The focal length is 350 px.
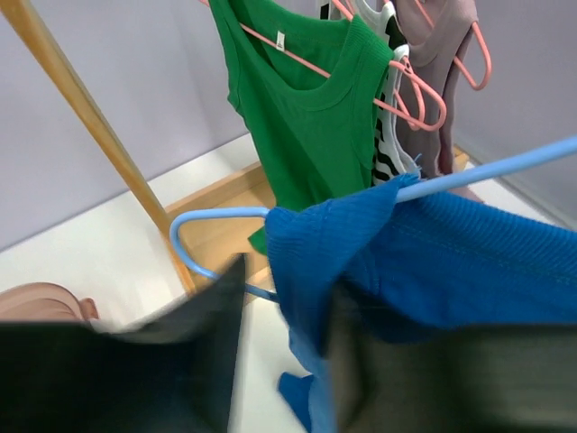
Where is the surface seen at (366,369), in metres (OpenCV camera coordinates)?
(0.014, 0.027, 0.062)

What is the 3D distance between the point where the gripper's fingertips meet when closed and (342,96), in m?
0.237

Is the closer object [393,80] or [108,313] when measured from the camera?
[393,80]

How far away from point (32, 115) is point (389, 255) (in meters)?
0.662

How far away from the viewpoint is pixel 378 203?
0.110 metres

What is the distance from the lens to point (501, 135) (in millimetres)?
725

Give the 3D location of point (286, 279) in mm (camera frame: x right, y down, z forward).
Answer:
(-1, 21, 123)

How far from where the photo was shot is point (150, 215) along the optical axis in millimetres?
463

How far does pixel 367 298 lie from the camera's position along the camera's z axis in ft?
0.322

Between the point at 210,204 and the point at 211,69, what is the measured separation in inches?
10.47

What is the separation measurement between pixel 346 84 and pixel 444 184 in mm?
237

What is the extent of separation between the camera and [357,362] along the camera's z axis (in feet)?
0.231

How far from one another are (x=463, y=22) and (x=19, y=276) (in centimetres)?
82.4

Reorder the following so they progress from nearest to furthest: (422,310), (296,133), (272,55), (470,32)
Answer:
(422,310) → (470,32) → (272,55) → (296,133)

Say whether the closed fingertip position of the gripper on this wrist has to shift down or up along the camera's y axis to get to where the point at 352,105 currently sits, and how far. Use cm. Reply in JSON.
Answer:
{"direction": "up", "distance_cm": 12.8}

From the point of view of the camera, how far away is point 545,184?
0.661 m

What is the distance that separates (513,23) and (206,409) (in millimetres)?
767

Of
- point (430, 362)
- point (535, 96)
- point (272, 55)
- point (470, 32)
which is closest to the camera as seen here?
point (430, 362)

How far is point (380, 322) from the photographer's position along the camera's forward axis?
8.0 centimetres

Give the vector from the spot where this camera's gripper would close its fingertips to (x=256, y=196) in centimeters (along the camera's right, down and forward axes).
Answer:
(-6.6, -6.8, 57.5)

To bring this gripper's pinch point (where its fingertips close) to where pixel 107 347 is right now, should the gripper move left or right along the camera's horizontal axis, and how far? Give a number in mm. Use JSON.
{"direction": "left", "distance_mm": 19}

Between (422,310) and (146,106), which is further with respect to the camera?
(146,106)

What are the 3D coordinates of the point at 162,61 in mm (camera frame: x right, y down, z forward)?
(-228, -284, 627)

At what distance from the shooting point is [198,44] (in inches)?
25.23

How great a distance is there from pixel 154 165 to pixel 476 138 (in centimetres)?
71.9

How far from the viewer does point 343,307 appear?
9.1 cm

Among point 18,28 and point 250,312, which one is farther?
point 250,312
